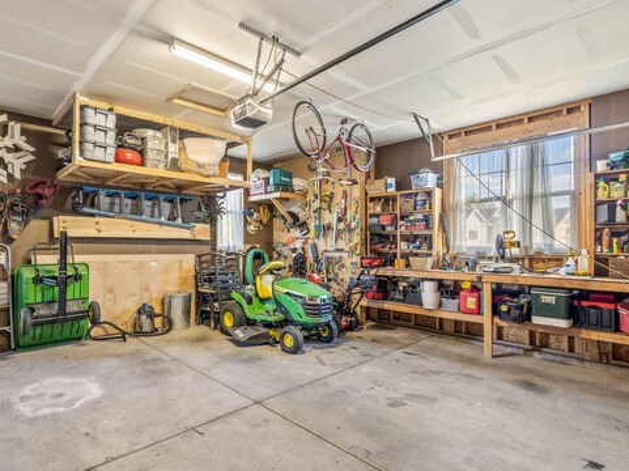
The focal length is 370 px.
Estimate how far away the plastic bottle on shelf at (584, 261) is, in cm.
437.3
